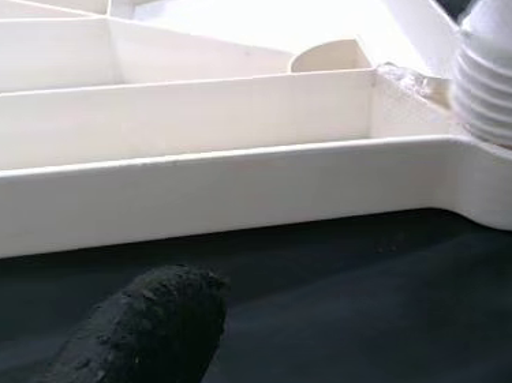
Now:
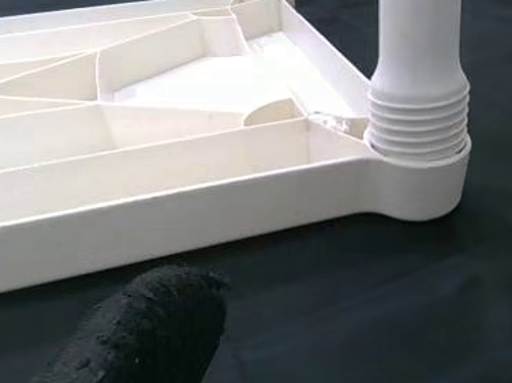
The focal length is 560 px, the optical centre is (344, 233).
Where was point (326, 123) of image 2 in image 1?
[400, 80]
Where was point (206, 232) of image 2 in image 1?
[224, 214]
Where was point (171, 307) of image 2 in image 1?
on the gripper
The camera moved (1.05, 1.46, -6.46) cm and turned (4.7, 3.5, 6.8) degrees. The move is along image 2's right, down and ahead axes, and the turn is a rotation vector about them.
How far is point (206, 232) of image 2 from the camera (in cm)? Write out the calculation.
In image 1: (224, 214)
Lens distortion: small
Without the rotation = (224, 214) rotated by (-4.7, -3.5, -6.8) degrees = (189, 277)
Shift in y = 277 − 232 = 45 px
Pixels from centre = 277 − 233 = 44 px
Depth = (focal length × move down − pixels from centre × move ahead) / shift = (560 × 1.46 − 44 × (-6.46)) / 45 = (817.6 − (-284.24)) / 45 = 1101.84 / 45 = 24.5 cm
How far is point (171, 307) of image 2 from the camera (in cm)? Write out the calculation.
In image 1: it moves with the camera, so can't triangulate
Depth ≈ 8.1 cm
